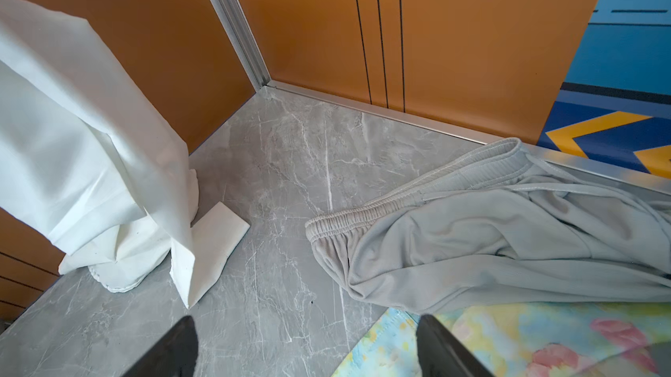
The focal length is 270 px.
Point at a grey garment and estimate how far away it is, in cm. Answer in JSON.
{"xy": [512, 242], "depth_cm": 26.2}
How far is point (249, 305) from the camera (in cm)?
35.2
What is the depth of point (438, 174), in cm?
37.5
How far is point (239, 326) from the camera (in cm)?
34.0
